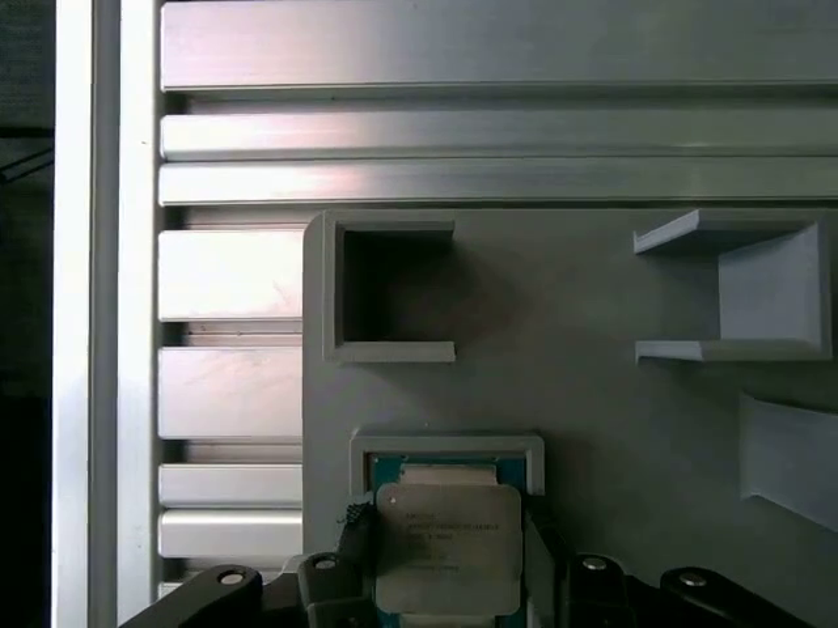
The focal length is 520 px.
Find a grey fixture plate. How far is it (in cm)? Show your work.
Location: (551, 310)
Edge pixels: (304, 416), (739, 416)
Size in pixels = 739 − 304 = 435 px
Physical size ≈ 14.1 cm
Depth = focal length × physical size ÷ size in pixels = 520 × 14.1 ÷ 435 = 16.9 cm
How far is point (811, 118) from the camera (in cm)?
17.5
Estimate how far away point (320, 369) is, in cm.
16.9
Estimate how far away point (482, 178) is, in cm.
17.6
